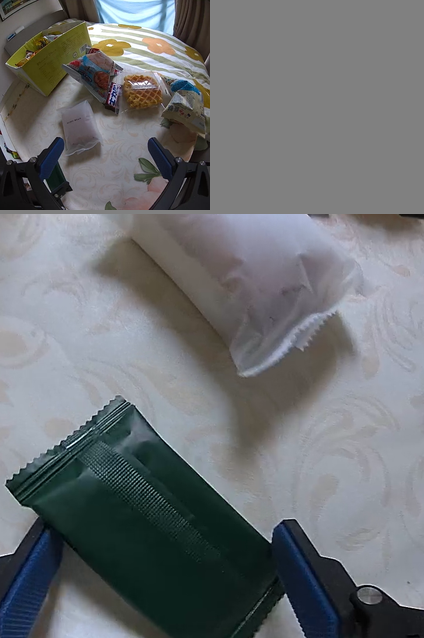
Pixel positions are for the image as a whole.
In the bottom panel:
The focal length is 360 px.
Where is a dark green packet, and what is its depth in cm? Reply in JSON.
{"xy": [151, 541], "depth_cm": 11.1}
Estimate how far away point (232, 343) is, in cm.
13.1
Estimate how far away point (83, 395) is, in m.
0.131
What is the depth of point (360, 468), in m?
0.134
